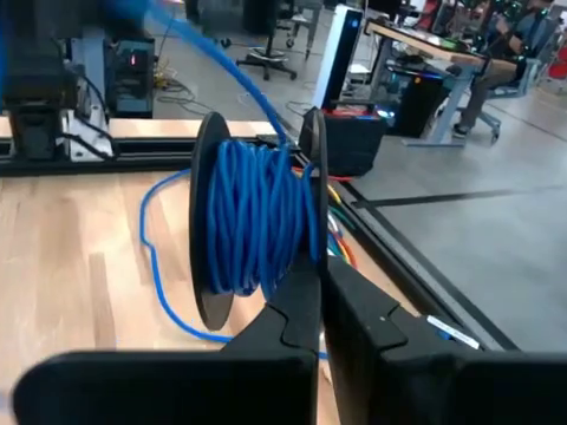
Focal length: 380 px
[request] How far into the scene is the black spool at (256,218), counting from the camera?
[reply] 116 millimeters or so.
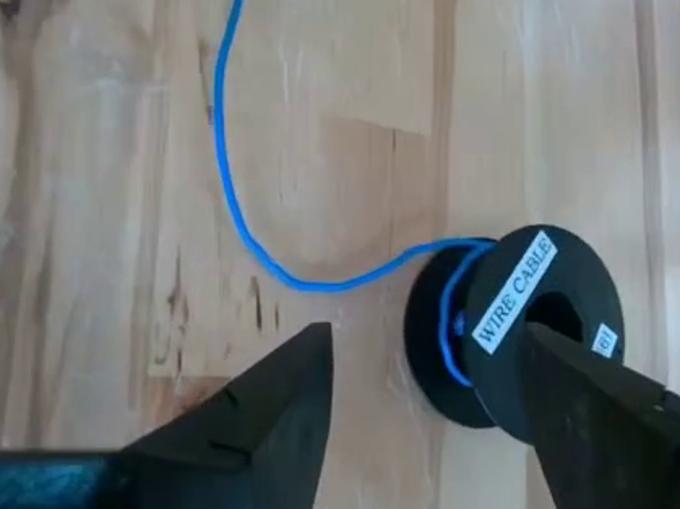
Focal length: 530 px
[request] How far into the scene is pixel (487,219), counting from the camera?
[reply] 180 millimeters or so.
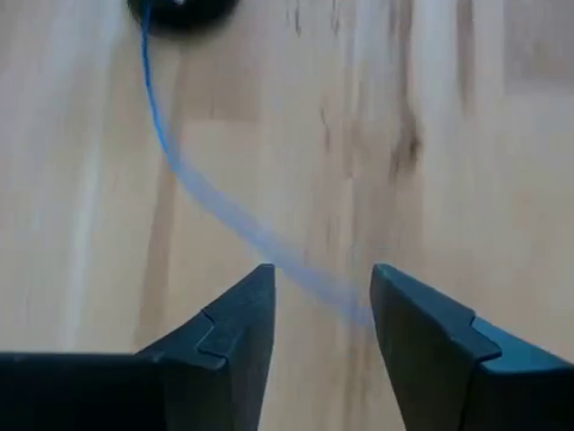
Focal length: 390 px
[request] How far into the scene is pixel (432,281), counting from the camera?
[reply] 205 millimeters or so.
